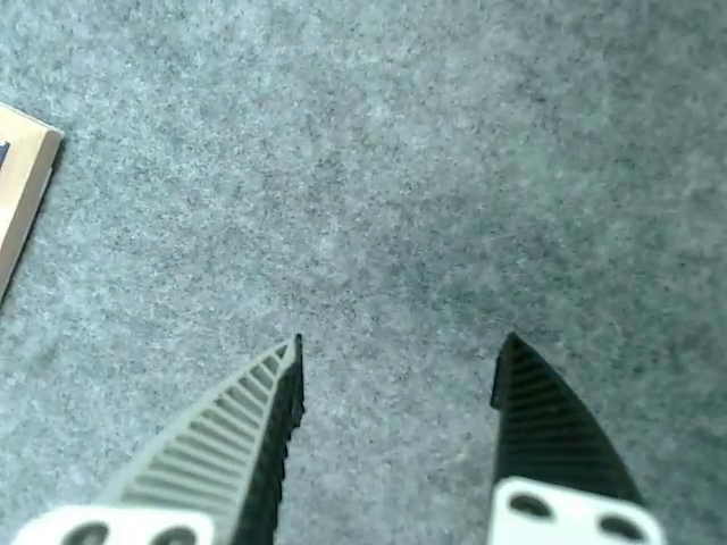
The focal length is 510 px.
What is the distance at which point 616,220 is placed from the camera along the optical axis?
0.510 ft

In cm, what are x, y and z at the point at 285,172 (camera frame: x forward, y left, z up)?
(16.2, 2.4, 3.1)

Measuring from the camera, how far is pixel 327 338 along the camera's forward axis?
16.9 centimetres

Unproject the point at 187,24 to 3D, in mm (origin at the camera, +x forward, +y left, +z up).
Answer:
(158, 53, 76)

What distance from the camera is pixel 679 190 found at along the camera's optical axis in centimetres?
15.4

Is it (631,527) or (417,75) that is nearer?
(631,527)

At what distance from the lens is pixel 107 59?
0.529 feet

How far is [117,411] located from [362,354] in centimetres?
8.6

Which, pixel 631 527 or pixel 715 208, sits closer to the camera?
pixel 631 527

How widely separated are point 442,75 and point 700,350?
11.6cm

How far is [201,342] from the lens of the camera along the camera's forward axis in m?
0.172

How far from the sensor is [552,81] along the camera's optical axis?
15.4 cm

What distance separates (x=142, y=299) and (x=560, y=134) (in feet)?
0.470

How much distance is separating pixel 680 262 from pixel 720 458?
0.215 feet

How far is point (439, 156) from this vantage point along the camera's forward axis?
156 millimetres

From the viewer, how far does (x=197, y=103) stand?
6.35 inches

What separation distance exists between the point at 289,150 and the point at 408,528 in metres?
0.132

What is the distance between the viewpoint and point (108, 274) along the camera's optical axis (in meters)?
0.172

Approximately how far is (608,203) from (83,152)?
16.6 cm

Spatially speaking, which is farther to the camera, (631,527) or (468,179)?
(468,179)

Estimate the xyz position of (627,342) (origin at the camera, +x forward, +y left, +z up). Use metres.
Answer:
(0.161, -0.083, -0.022)
